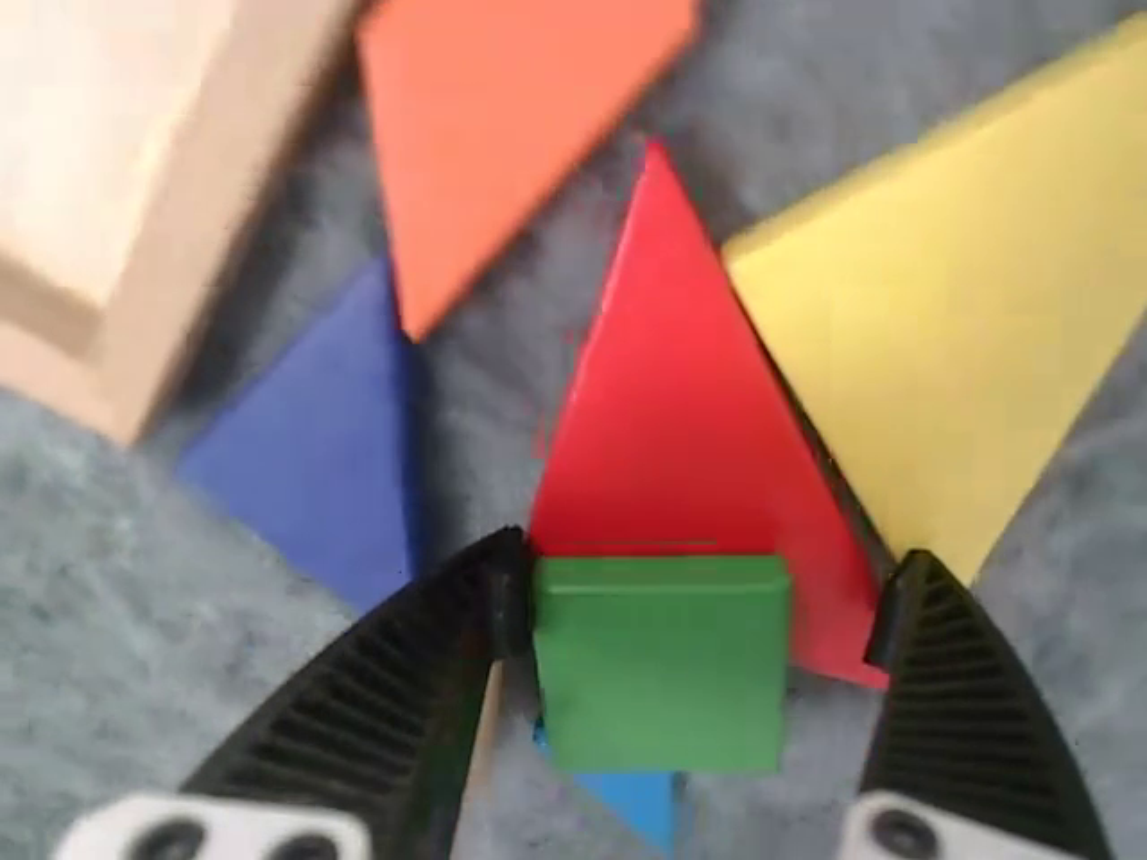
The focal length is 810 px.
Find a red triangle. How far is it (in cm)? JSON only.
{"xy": [678, 455], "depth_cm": 10.9}
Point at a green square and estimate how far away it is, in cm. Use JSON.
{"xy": [664, 653], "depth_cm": 11.4}
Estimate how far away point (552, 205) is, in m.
0.098
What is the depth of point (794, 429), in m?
0.106
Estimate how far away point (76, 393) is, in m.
0.104
